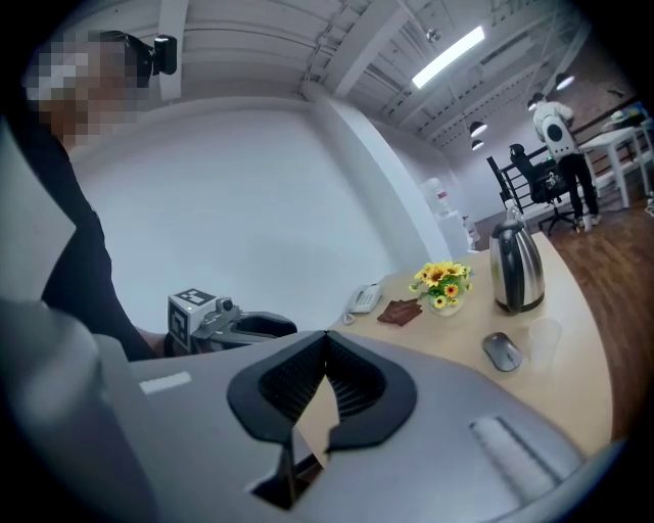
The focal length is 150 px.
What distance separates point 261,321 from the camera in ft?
0.755

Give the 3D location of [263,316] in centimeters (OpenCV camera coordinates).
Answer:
(-10.5, 9.6, 23.3)

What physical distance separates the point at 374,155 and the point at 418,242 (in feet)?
2.708

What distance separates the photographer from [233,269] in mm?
709

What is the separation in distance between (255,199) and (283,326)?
86.1 centimetres

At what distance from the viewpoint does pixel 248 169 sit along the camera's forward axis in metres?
0.871

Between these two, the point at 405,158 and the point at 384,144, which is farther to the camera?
the point at 405,158

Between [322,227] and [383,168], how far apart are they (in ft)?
2.524

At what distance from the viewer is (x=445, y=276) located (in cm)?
38.7

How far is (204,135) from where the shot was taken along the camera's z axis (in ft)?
2.501

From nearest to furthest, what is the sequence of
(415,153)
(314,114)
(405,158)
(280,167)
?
(280,167) < (314,114) < (405,158) < (415,153)

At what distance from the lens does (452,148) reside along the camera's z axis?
11.992 ft

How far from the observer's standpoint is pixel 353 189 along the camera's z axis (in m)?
1.272

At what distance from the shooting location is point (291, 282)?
834 mm

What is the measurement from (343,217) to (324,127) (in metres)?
1.054

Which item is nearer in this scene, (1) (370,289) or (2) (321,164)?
(1) (370,289)

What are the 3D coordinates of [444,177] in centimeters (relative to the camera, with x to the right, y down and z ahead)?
(313.3, -215.8, 327.1)

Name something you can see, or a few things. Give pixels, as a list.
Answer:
- clear cup [543, 342]
